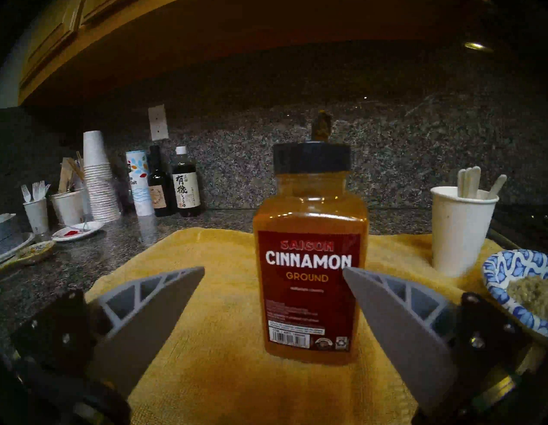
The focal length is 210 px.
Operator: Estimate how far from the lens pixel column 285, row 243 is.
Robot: Close to 131 millimeters.
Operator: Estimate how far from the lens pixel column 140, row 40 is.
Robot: Close to 382 millimeters.
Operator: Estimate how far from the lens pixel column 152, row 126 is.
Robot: Close to 646 millimeters.
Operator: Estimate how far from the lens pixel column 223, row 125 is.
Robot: Close to 605 millimeters.
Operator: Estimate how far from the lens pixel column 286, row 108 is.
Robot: Close to 560 millimeters.
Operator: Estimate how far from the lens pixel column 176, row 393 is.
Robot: Close to 128 millimeters.
